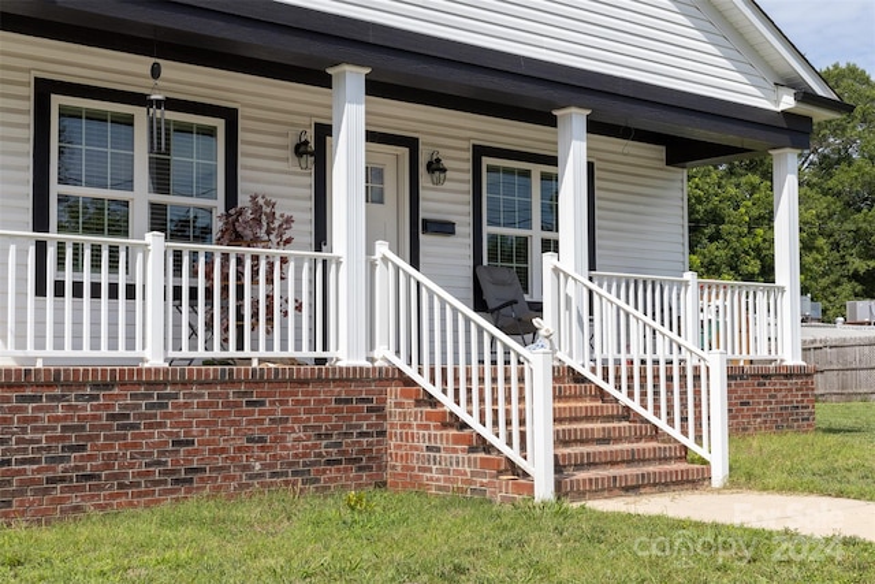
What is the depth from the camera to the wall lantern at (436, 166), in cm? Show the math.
Edges: (430, 153), (444, 183)
True span parallel to the image plane ≈ 34.7 cm
Span in pixels = √((444 − 430)² + (183 − 153)²) = 33 px
Focal length ≈ 1150 px
Depth = focal length × true span / span in pixels = 1150 × 34.7 / 33 = 1209.2 cm
